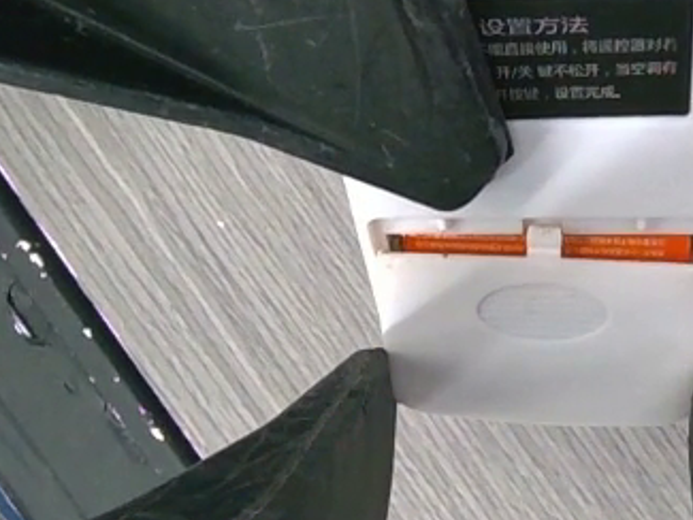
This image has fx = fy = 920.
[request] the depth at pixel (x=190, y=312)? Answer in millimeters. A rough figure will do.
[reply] 256 mm.
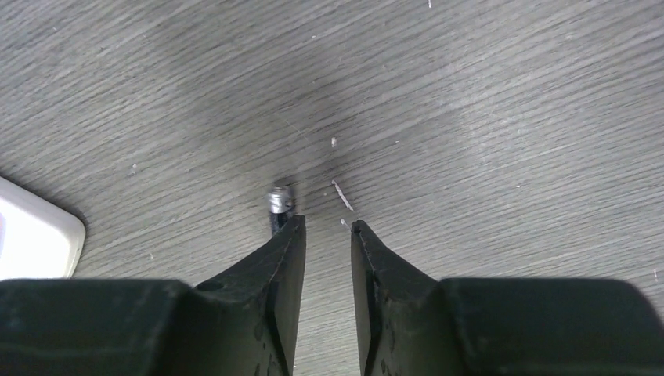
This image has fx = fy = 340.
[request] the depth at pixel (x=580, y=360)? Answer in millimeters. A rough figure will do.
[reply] 30 mm.
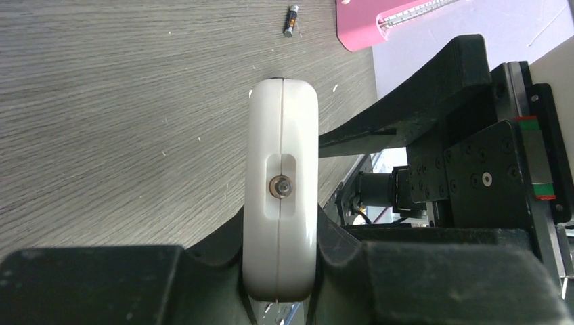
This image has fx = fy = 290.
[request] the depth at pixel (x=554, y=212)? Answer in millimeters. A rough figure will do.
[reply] 100 mm.
